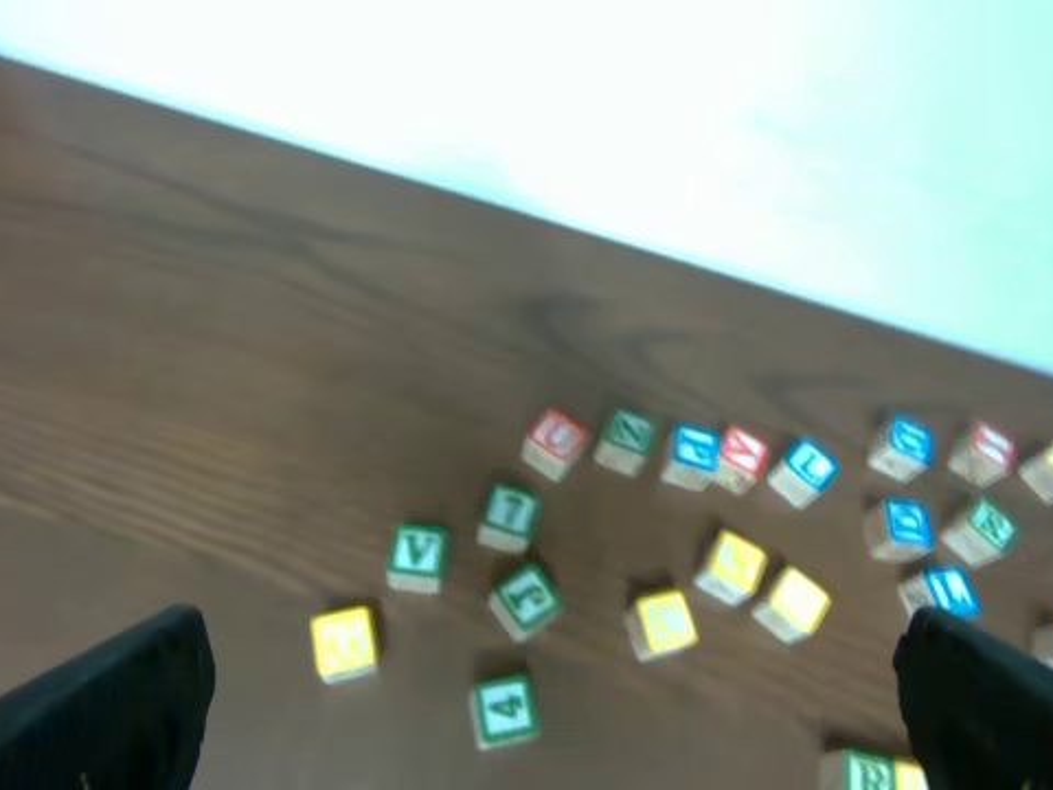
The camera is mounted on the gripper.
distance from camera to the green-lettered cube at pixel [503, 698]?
In this image, the depth of the green-lettered cube at pixel [503, 698] is roughly 38.3 cm.
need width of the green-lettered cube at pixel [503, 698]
A gripper closing on the green-lettered cube at pixel [503, 698] needs an opening of about 3.3 cm.
